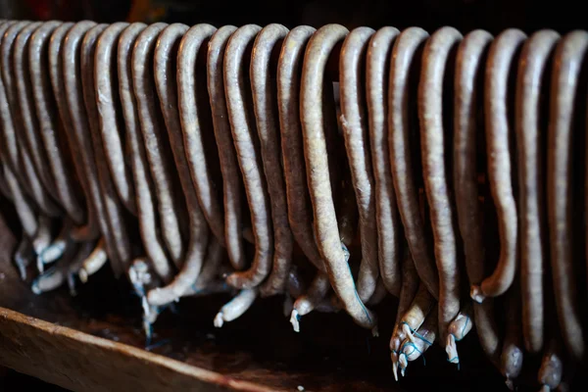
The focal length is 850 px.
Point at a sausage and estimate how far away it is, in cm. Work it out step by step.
Pixel: (467, 177)
Endpoints: (465, 36), (491, 360)
Size in pixels = √((491 - 465)² + (360 - 36)²) = 325 px
Actual size ≈ 32.9 cm
Depth = focal length × actual size / size in pixels = 850 × 32.9 / 325 = 86.0 cm
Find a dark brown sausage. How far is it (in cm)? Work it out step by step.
Pixel: (320, 171)
Endpoints: (315, 33), (356, 321)
Size in pixels = √((356 - 315)² + (321 - 33)²) = 291 px
Actual size ≈ 32.1 cm
Depth = focal length × actual size / size in pixels = 850 × 32.1 / 291 = 93.8 cm
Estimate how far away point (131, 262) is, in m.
1.215
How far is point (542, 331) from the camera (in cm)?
90.9
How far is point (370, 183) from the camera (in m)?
0.940
